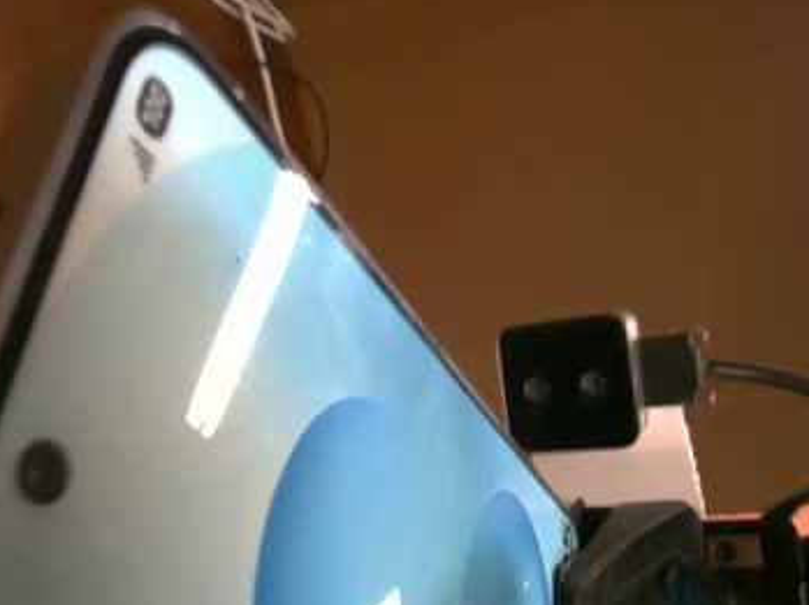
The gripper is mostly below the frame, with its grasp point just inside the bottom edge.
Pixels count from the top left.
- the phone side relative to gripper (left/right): left
